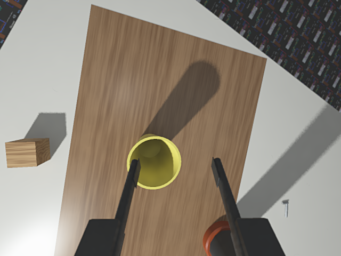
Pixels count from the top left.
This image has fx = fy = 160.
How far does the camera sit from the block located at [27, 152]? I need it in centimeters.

Estimated at 25 cm.

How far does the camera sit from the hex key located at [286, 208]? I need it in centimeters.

Estimated at 40 cm.

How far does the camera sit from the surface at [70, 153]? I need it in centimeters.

Estimated at 29 cm.

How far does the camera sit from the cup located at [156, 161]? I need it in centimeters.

Estimated at 30 cm.

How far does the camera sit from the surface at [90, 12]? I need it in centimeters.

Estimated at 28 cm.

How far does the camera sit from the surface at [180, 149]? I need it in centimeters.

Estimated at 34 cm.

